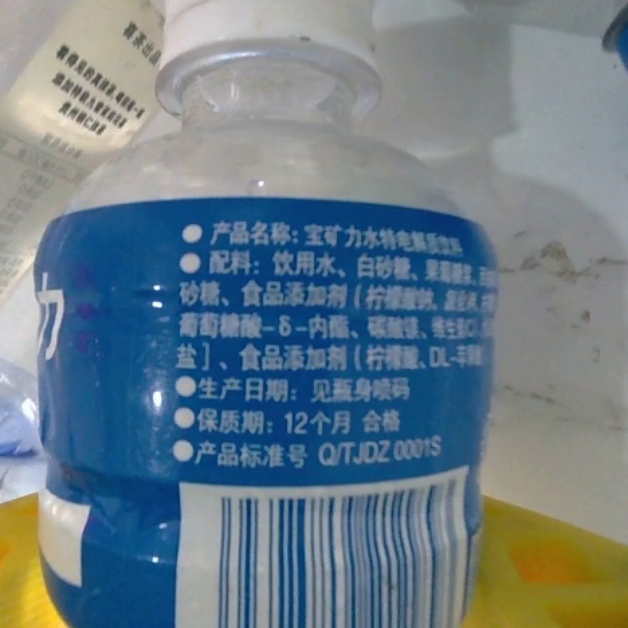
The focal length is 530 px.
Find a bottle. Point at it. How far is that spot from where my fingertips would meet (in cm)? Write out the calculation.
Where the fingertips would meet: pixel (252, 514), depth ~ 9.3 cm
Bottle: pixel (269, 291), depth ~ 4.8 cm
Forward = object depth - fingertip depth = 4.8 - 9.3 = -4.5 cm
Right of the fingertips ~ 0.1 cm
Down from the fingertips ~ -3.8 cm
Straight-line distance = sqrt(forward**2 + right**2 + down**2) = sqrt((-4.5)**2 + 0.1**2 + (-3.8)**2) = 5.9 cm
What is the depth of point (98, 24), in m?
0.084
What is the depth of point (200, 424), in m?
0.048
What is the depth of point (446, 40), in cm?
10.5
